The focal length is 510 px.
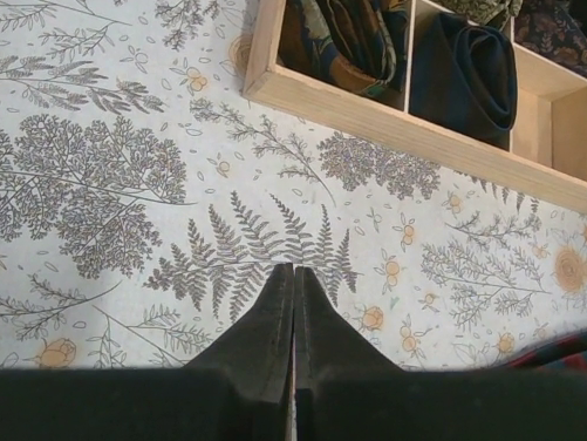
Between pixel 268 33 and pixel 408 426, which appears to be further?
pixel 268 33

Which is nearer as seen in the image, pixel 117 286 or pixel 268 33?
pixel 117 286

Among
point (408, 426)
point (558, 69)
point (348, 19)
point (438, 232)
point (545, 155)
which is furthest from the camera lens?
point (545, 155)

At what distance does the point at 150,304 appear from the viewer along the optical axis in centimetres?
32.3

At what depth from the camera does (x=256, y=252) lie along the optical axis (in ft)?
1.180

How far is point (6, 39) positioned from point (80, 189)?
105 mm

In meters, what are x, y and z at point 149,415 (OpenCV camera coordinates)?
(-0.009, 0.012, 0.032)

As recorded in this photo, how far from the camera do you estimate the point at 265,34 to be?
356mm

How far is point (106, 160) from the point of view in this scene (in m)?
0.329

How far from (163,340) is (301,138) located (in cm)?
18.0

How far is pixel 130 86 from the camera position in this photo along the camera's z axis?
34.4 cm

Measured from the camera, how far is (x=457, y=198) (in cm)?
44.7

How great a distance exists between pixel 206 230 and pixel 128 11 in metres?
0.164

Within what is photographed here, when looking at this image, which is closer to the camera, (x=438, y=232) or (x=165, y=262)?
(x=165, y=262)

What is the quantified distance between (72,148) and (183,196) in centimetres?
7.6

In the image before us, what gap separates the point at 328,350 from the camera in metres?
0.086

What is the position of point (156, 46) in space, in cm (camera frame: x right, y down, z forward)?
(-9.7, -12.3, 35.7)

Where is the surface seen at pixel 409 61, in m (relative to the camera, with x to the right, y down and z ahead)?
(0.090, -0.123, 0.386)

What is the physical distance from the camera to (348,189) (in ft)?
1.317

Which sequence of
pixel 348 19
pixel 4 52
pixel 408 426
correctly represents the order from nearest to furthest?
pixel 408 426 → pixel 4 52 → pixel 348 19

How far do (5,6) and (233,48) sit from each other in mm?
152

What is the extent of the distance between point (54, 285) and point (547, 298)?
0.421 metres

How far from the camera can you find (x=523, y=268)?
466mm
